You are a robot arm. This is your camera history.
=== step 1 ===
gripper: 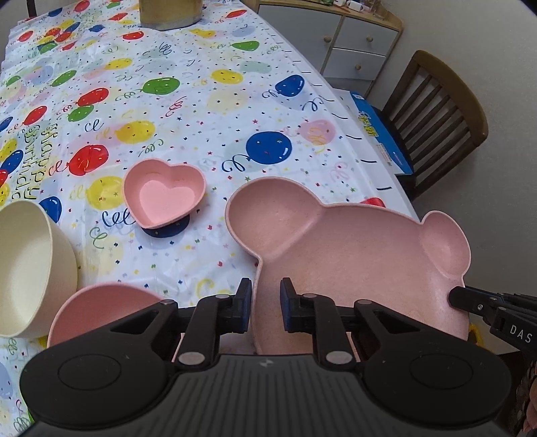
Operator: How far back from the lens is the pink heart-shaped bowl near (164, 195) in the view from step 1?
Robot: 8.3 inches
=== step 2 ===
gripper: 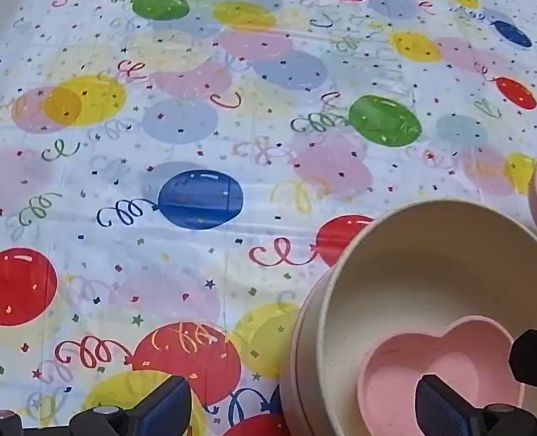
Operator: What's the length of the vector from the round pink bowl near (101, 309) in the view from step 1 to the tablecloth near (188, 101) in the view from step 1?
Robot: 9.8 inches
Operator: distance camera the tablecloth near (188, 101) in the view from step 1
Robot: 10.6 inches
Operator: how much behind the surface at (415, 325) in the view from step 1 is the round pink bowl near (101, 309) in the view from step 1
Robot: 2.3 inches
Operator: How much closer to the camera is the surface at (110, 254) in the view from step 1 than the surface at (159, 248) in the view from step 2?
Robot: 2.1 inches
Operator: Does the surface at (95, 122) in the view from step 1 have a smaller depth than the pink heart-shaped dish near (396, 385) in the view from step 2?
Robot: No
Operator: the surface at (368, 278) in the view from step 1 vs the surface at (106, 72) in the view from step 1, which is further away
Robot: The surface at (106, 72) in the view from step 1
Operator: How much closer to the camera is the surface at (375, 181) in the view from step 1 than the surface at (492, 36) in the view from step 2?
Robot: 5.5 inches
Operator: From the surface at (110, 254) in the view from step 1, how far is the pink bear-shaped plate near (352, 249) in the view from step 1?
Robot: 7.9 inches
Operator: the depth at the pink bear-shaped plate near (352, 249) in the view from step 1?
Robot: 7.5 inches
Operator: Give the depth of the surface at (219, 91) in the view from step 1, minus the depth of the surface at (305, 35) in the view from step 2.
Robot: -2.2 inches
